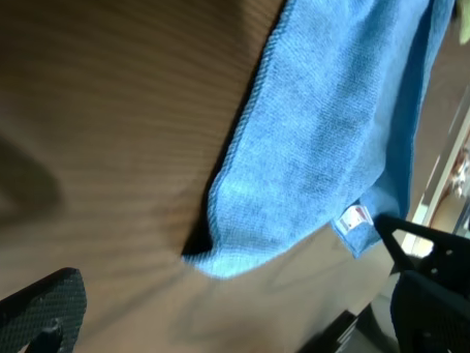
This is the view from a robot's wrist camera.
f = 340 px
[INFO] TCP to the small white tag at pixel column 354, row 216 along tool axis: 0.191 m
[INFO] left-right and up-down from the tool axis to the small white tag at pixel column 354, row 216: right: 0.113 m, down: 0.108 m
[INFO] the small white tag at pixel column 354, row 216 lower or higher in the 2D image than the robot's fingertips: higher
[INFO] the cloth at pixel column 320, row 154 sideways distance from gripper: right: 0.059 m
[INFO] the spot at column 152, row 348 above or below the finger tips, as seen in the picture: below
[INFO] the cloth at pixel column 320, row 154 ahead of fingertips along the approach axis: 0.137 m
